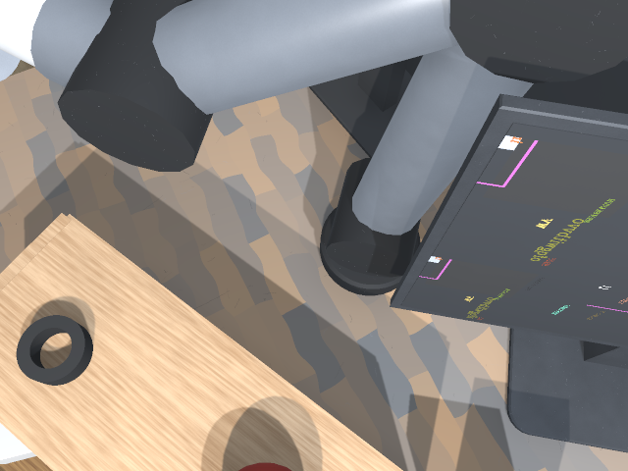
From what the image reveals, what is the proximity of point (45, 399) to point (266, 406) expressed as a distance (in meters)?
0.173

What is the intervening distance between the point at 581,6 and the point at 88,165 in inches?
25.24

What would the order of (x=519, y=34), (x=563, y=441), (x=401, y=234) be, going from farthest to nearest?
1. (x=563, y=441)
2. (x=401, y=234)
3. (x=519, y=34)

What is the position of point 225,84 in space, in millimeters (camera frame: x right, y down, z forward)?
(-53, -91, 341)

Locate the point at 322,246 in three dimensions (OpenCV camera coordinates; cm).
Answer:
(1.0, 1.3, 67.1)

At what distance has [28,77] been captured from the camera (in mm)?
792

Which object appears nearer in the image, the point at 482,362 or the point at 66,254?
the point at 66,254

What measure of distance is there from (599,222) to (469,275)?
12.6 centimetres

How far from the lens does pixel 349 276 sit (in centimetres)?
65.5

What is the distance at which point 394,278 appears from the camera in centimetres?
65.5

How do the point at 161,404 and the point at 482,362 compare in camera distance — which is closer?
the point at 161,404

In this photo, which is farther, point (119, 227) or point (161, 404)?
point (119, 227)

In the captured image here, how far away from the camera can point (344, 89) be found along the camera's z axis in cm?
78.4

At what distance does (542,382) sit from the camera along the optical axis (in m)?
0.639

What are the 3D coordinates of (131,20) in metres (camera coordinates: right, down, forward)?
(-0.112, -0.133, 0.350)

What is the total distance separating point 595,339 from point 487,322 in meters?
0.099

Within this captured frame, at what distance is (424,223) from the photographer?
2.365ft

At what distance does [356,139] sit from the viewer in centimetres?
75.7

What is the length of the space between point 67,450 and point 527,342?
49.0 cm

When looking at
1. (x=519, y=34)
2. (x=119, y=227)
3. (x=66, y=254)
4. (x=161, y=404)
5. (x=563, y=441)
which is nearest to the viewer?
(x=519, y=34)

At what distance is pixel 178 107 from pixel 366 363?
405mm

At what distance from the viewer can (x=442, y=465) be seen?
0.612 meters

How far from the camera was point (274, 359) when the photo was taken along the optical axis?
65.1cm
